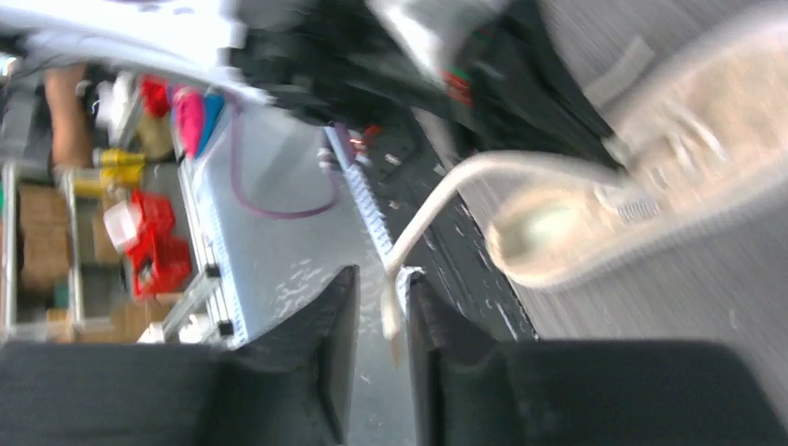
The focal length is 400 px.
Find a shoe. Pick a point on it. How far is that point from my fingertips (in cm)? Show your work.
Where the fingertips would meet: at (380, 276), depth: about 14.9 cm
Shoe: at (702, 127), depth: about 23.6 cm
Forward = object depth - fingertip depth = 23.6 - 14.9 = 8.7 cm
Right of the fingertips: about 18.9 cm
Down from the fingertips: about -7.8 cm
Distance = sqrt(forward^2 + right^2 + down^2) = sqrt(8.7^2 + 18.9^2 + (-7.8)^2) = 22.2 cm
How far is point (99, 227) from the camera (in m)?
3.631
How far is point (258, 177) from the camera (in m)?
0.687
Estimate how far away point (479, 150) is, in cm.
25.9
